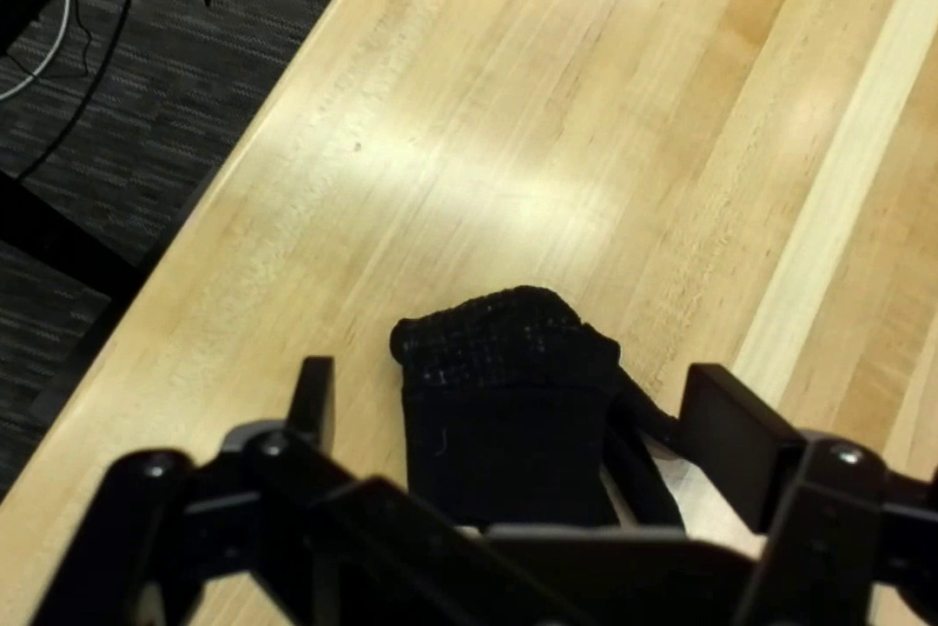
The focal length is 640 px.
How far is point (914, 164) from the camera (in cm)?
32.9
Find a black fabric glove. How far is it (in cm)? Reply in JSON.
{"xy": [518, 383], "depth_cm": 25.4}
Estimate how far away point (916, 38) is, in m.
0.343
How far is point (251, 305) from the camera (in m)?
0.298
